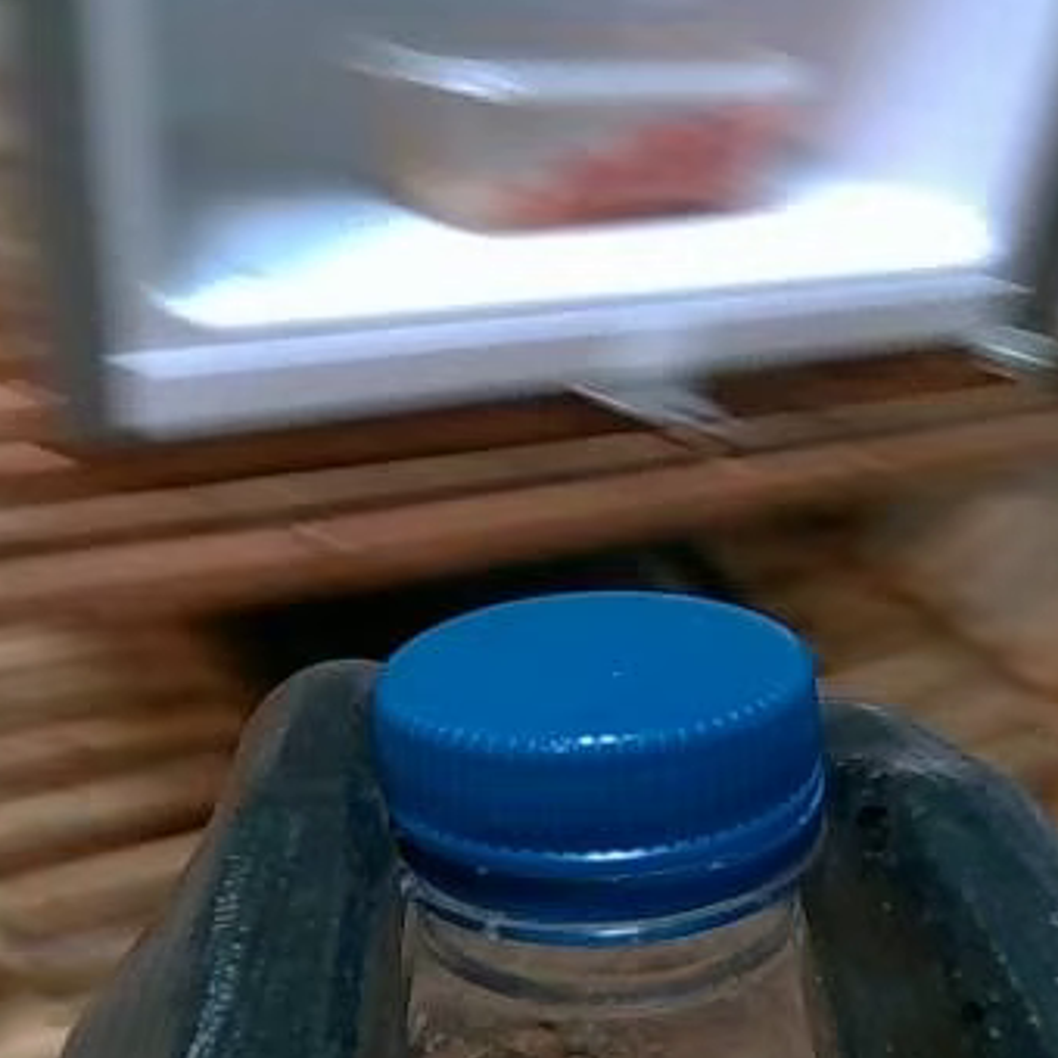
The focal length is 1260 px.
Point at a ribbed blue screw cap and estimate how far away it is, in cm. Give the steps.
Location: (602, 732)
Edge pixels: (381, 780), (822, 753)
Apparent size = sqrt((822 - 381)**2 + (780 - 753)**2) = 442 px
Physical size ~ 2.7 cm
Depth = focal length * physical size / apparent size = 1260 * 2.7 / 442 = 7.7 cm
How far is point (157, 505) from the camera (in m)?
0.36
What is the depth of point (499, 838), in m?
0.07
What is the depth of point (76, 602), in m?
0.32
